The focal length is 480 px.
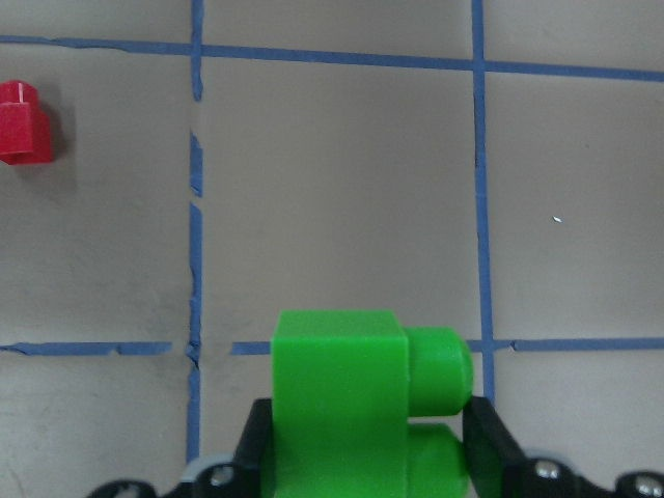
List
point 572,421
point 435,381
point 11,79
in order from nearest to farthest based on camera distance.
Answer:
1. point 435,381
2. point 11,79
3. point 572,421

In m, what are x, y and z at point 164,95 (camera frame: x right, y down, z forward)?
(-0.136, -0.123, 0.387)

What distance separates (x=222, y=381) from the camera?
0.378 meters

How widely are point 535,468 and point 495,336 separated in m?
0.309

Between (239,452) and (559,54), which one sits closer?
(239,452)

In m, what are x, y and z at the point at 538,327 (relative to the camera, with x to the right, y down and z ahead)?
(0.174, 0.067, 0.410)

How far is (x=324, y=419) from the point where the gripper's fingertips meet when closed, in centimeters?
2.9

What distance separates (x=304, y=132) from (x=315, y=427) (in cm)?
30.0

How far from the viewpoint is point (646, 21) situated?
1.441 feet

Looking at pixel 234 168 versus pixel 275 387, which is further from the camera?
pixel 234 168

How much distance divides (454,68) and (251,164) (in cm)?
19.3

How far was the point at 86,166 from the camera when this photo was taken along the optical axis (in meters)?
0.377

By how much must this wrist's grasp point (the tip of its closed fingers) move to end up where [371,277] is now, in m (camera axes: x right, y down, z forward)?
(0.019, -0.034, 0.236)

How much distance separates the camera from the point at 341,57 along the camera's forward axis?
404 mm

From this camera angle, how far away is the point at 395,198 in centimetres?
40.3

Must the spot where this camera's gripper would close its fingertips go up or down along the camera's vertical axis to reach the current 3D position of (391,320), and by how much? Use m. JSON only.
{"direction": "up", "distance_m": 0.035}

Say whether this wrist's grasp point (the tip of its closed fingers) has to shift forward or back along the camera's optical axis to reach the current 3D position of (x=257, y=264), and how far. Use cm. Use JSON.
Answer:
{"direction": "forward", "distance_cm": 22.7}

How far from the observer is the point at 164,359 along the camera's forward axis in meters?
0.375

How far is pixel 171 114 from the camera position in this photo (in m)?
0.386

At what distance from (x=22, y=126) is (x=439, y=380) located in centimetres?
34.7

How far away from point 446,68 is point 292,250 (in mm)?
205

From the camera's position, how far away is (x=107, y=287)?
37.3cm

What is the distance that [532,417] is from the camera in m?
0.404

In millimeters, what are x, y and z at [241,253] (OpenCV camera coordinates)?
(-74, 4, 386)

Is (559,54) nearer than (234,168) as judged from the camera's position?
No

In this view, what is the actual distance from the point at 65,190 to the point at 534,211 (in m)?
0.384

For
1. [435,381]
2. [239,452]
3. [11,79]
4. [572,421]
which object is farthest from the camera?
[572,421]
